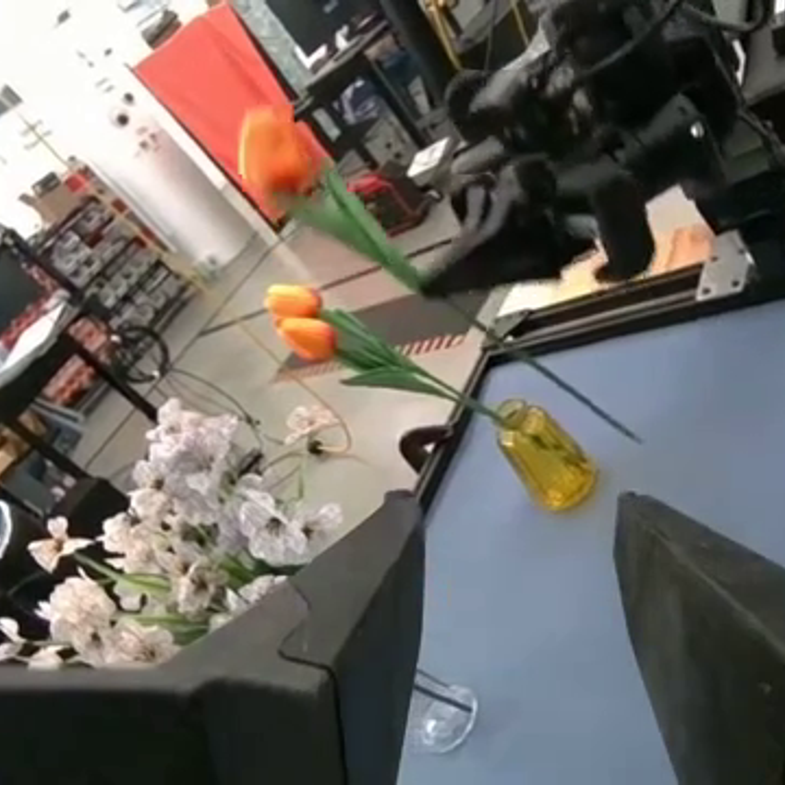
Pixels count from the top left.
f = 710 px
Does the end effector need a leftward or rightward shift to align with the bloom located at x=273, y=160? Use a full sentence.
To grasp the bloom located at x=273, y=160, the jaws have to slide left.

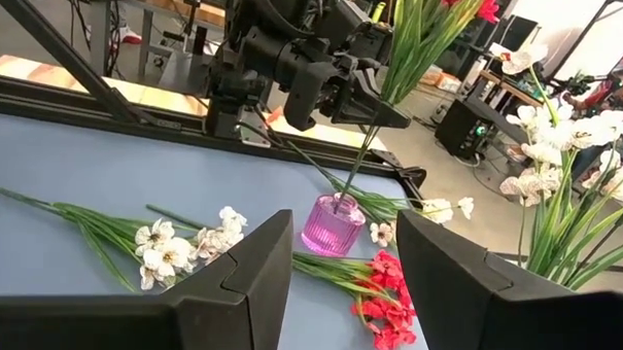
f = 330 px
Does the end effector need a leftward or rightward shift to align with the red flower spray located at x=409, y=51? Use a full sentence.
To grasp the red flower spray located at x=409, y=51, the jaws have to slide right.

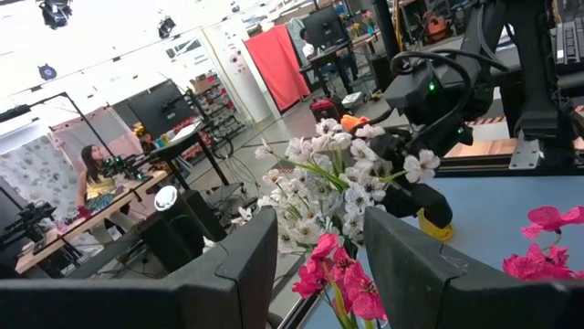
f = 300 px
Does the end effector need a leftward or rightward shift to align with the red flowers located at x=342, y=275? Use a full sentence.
To grasp the red flowers located at x=342, y=275, the jaws have to slide right.

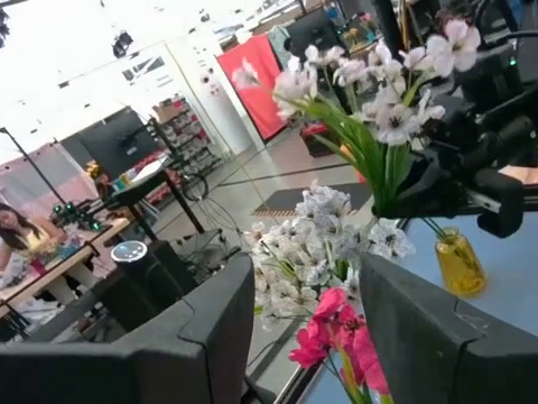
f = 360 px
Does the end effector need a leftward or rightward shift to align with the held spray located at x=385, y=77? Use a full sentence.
To grasp the held spray located at x=385, y=77, the jaws have to slide right.

